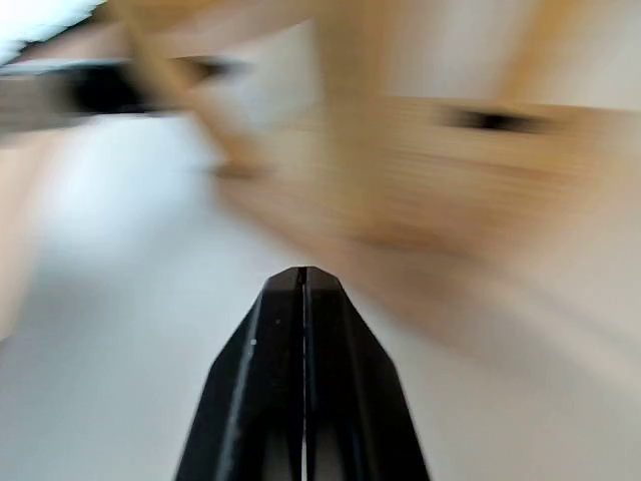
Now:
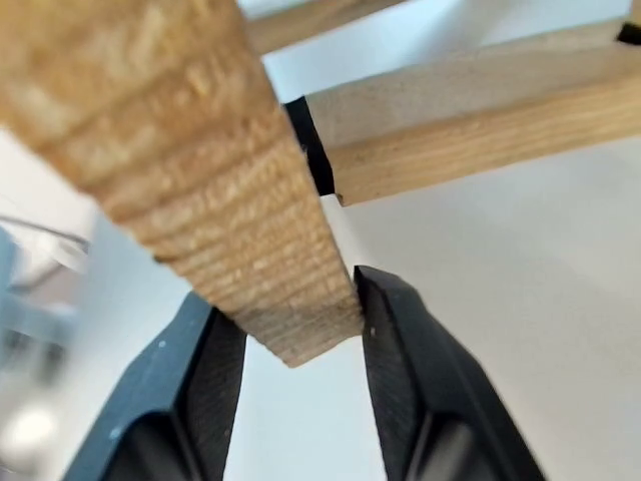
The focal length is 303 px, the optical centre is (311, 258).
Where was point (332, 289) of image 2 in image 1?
moved
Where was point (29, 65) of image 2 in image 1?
moved
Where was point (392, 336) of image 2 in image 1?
on the gripper
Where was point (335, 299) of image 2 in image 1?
moved
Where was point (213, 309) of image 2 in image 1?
on the gripper
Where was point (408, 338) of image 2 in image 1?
on the gripper
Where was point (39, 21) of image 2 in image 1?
moved
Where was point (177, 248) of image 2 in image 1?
moved
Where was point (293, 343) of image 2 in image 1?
moved
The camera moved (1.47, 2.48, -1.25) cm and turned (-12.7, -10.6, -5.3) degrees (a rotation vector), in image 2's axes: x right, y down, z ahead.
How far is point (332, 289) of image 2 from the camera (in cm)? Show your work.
Same point in image 1: it moved, so can't triangulate
Estimated depth ≈ 7.1 cm
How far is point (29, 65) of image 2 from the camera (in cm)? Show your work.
Same point in image 1: it moved, so can't triangulate
Estimated depth ≈ 3.8 cm
